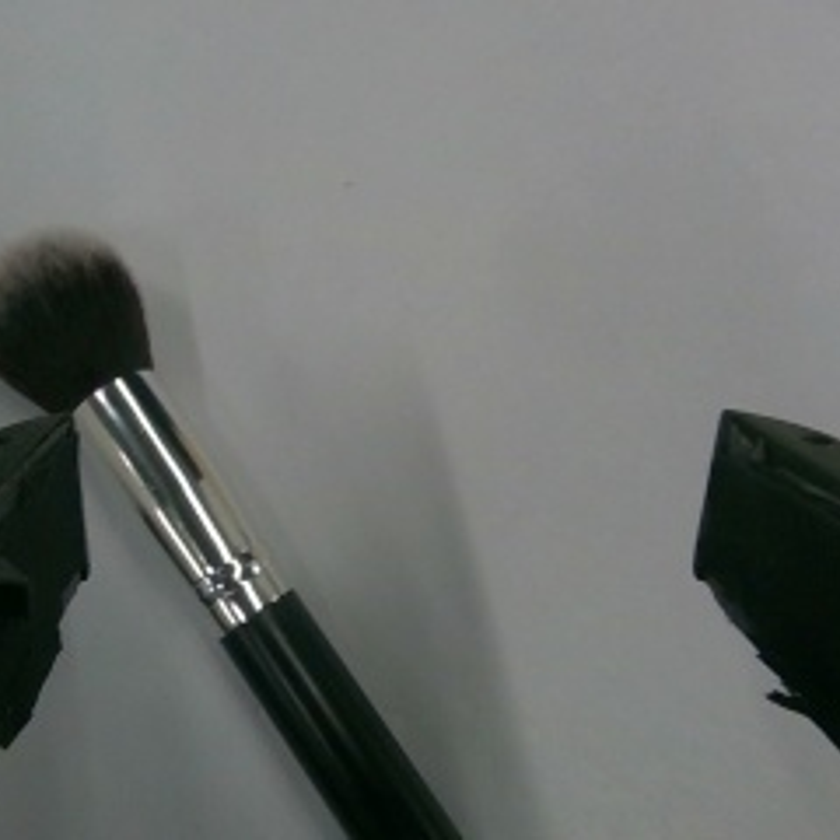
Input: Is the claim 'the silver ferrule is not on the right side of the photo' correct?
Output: yes
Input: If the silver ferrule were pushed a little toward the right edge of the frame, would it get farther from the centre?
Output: no
